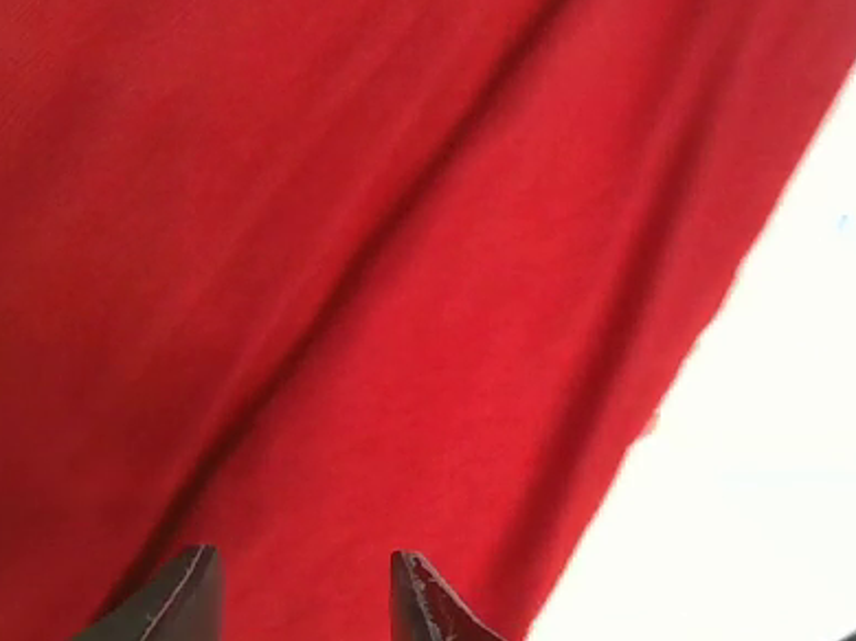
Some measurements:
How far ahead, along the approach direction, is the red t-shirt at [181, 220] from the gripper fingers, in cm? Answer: 6cm more.
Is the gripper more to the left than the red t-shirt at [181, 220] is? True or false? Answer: False.
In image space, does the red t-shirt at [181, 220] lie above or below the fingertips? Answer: The red t-shirt at [181, 220] appears above the fingertips in the 2D image.
